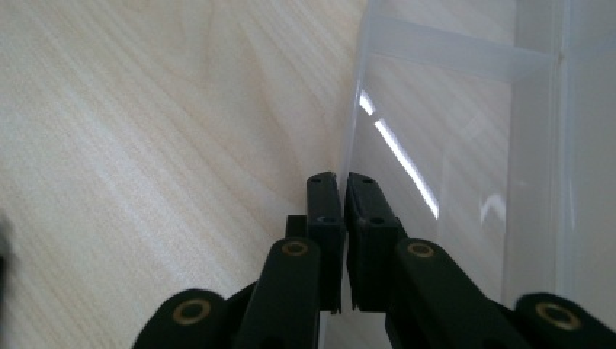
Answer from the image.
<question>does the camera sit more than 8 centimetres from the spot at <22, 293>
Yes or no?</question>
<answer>Yes</answer>
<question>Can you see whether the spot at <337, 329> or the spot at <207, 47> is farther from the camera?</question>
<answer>The spot at <207, 47></answer>
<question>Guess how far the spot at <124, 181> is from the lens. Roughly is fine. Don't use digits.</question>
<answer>Eleven centimetres</answer>
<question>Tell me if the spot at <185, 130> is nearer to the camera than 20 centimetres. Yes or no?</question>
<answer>Yes</answer>
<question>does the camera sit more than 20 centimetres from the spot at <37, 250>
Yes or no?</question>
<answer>No</answer>
